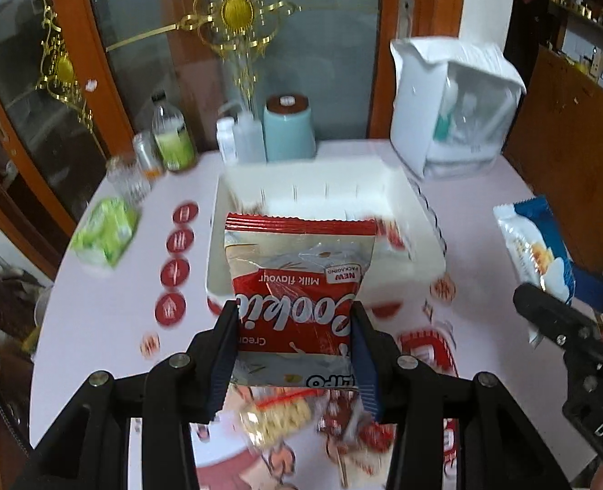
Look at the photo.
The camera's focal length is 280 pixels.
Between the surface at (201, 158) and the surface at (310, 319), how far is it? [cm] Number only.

62.0

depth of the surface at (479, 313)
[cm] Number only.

38.5

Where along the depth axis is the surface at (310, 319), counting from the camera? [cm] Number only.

10.8

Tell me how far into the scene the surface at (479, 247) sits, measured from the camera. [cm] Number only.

46.1

